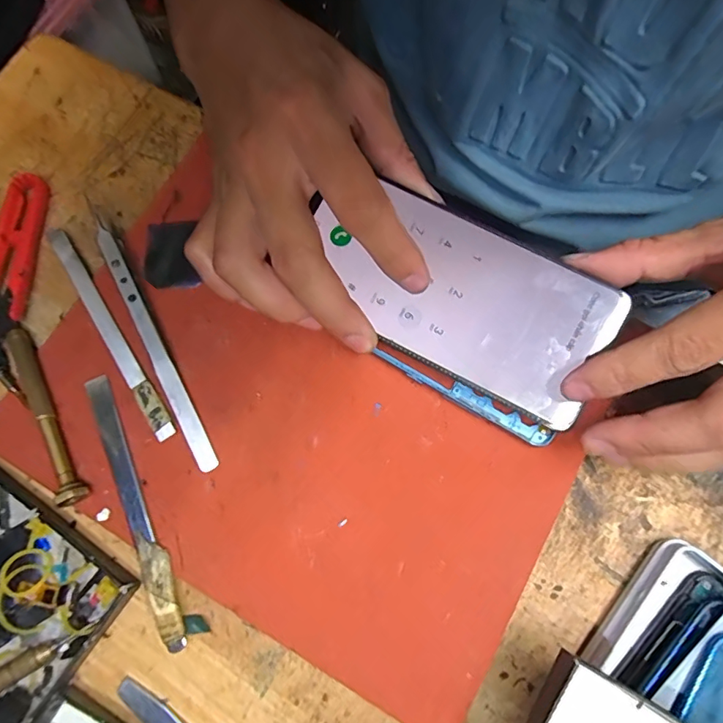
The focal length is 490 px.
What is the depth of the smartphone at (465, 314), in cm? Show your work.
Edges: (311, 199), (608, 345)
True size parallel to the image plane ≈ 15.7 cm
Size in the image = √((608 - 311)² + (345 - 199)²) = 331 px
Depth = focal length · true size / size in the image = 490 · 15.7 / 331 = 23.2 cm
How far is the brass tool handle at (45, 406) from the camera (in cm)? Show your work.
Edges: (9, 331), (75, 503)
True size parallel to the image plane ≈ 8.6 cm
Size in the image = √((75 - 9)² + (503 - 331)²) = 184 px
Depth = focal length · true size / size in the image = 490 · 8.6 / 184 = 22.9 cm
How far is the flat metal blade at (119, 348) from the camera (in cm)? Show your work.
Edges: (53, 229), (169, 438)
True size parallel to the image plane ≈ 11.9 cm
Size in the image = √((169 - 53)² + (438 - 229)²) = 239 px
Depth = focal length · true size / size in the image = 490 · 11.9 / 239 = 24.4 cm
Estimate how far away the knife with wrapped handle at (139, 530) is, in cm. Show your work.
Edges: (99, 376), (179, 651)
True size parallel to the image plane ≈ 12.9 cm
Size in the image = √((179 - 99)² + (651 - 376)²) = 286 px
Depth = focal length · true size / size in the image = 490 · 12.9 / 286 = 22.1 cm
